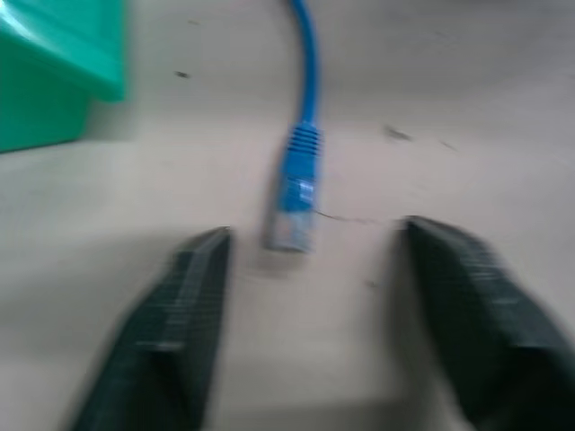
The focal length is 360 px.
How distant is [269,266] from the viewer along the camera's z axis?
101 millimetres

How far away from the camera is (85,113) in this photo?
0.343 ft

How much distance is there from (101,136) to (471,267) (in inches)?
4.32

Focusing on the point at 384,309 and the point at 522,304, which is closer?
the point at 522,304

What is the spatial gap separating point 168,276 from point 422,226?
6.4 cm

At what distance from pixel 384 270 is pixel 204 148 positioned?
0.216 feet

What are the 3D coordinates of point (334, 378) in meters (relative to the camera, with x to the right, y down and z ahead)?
(0.012, 0.041, 0.090)

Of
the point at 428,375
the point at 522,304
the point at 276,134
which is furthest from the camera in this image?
the point at 276,134

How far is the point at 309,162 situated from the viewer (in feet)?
0.342

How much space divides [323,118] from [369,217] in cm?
3.5

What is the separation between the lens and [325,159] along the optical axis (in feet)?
0.357

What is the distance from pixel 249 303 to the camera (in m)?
0.097

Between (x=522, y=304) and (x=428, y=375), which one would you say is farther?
(x=428, y=375)

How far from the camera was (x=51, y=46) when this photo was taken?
0.253 feet

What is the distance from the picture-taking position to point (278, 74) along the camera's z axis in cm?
11.8

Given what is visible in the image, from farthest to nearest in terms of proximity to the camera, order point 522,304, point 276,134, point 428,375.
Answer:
point 276,134
point 428,375
point 522,304

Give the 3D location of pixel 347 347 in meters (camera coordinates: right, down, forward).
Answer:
(0.016, 0.035, 0.093)

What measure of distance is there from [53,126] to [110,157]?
17mm

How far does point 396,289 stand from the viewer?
0.321 ft

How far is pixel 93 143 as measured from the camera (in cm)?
11.1

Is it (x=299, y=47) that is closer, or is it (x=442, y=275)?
(x=442, y=275)

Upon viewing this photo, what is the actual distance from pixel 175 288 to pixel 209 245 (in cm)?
2.0

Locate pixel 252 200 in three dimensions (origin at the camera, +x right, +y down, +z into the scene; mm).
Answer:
(-10, -5, 106)
